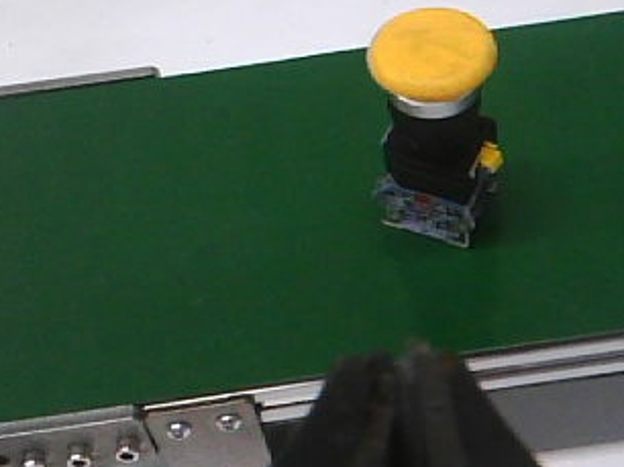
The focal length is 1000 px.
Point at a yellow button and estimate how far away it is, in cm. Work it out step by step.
Location: (431, 54)
Edges: (368, 55), (496, 55)
Apparent size = 496 - 368 = 128 px
True size: about 3.8 cm
Depth = focal length * true size / apparent size = 1000 * 3.8 / 128 = 29.7 cm
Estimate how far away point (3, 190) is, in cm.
36.8
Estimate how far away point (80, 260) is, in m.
0.345
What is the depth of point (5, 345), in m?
0.323
